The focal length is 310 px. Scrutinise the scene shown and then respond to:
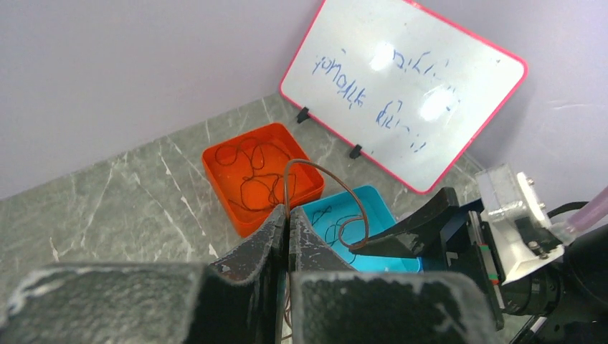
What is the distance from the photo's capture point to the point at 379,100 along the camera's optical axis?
0.643 m

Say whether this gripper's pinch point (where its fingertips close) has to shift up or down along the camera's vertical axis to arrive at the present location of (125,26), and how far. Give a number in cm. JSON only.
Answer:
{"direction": "up", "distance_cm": 24.7}

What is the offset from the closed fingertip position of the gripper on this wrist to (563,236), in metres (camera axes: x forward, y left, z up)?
(0.034, -0.162, -0.020)

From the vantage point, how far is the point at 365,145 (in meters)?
0.671

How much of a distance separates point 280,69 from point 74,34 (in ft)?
1.350

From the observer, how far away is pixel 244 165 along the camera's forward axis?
0.652 metres

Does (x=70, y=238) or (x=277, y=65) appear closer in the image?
(x=70, y=238)

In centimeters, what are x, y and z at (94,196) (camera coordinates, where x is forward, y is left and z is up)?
(58.0, 39.5, -4.2)

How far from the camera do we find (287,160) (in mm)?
673

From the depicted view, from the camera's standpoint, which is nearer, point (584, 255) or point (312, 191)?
point (584, 255)

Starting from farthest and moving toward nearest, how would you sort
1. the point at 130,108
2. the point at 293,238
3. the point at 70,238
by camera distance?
the point at 130,108
the point at 70,238
the point at 293,238

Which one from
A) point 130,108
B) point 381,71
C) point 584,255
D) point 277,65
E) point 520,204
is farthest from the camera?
point 277,65

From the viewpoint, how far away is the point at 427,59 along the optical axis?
59.1 centimetres

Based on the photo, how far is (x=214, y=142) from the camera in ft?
2.231

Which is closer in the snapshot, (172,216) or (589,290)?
(589,290)

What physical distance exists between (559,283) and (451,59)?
45.2 centimetres

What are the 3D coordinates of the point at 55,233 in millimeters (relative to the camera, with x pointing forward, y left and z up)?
(534, 432, -105)

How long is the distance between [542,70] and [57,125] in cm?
88.8

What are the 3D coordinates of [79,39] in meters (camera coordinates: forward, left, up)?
(0.452, 0.331, 0.199)

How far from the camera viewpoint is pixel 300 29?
690 millimetres

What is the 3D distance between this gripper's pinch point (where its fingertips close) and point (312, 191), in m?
0.427

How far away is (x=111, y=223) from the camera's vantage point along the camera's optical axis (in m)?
0.556

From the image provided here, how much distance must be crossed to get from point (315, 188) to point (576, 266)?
44.9cm

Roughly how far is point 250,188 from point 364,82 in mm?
325

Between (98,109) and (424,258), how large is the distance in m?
0.576

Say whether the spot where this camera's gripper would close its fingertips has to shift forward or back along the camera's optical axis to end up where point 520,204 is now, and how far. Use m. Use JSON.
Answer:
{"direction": "forward", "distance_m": 0.042}

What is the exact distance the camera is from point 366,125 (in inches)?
26.09
